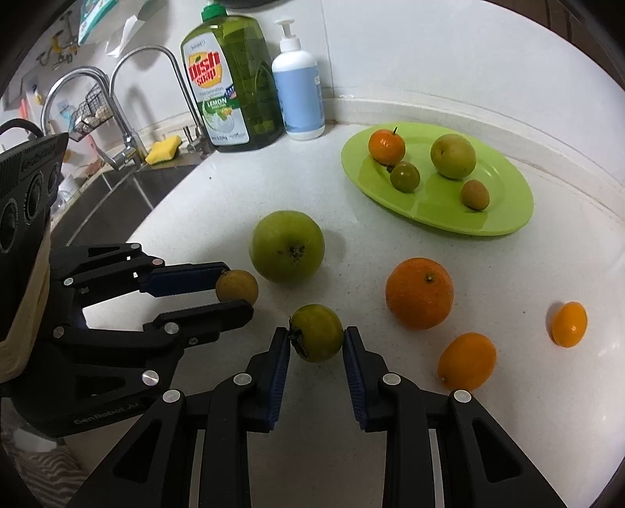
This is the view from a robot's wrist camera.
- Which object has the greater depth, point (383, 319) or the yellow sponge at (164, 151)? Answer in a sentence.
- Between point (383, 319) and the yellow sponge at (164, 151), the greater distance from the camera belongs to the yellow sponge at (164, 151).
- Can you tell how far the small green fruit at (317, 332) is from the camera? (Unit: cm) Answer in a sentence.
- The distance between the lens and the small green fruit at (317, 332) is 11 centimetres.
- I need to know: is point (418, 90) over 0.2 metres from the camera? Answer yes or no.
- Yes.
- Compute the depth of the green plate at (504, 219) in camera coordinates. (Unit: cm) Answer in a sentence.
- The camera is separated from the green plate at (504, 219) by 16 centimetres.
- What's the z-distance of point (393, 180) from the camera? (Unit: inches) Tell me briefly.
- The distance from the camera to point (393, 180) is 8 inches.
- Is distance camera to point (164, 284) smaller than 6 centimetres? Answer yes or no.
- No.
